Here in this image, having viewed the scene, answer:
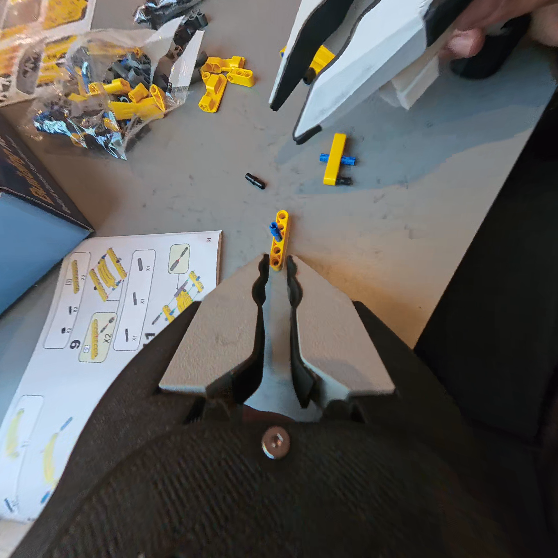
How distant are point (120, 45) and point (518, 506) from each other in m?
0.459

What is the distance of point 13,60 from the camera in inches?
9.99

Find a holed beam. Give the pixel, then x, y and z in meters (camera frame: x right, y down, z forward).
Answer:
(279, 240), at (0.000, -0.025, 0.149)

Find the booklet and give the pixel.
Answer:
(121, 301)

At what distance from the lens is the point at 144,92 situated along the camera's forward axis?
197 mm

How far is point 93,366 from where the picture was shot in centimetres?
15.1

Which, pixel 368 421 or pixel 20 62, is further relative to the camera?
pixel 20 62

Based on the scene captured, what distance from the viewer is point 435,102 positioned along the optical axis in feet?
0.542

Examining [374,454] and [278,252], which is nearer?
[374,454]

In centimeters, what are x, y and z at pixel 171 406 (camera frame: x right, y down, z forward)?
(-2.8, 3.3, 6.0)

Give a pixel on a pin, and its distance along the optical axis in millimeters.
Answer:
[255, 180], 168 millimeters

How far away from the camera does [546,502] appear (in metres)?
0.169

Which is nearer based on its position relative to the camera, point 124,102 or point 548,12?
point 548,12

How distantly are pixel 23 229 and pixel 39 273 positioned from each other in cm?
4.1

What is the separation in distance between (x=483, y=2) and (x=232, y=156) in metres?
0.149

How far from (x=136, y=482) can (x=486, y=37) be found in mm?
260

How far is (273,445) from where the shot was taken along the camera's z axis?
0.053 meters

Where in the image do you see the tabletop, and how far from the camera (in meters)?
(377, 241), 0.149 meters

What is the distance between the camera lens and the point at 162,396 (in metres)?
0.063

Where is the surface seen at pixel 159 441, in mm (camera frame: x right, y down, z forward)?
(-25, 35, 50)

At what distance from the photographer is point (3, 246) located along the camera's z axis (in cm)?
14.6
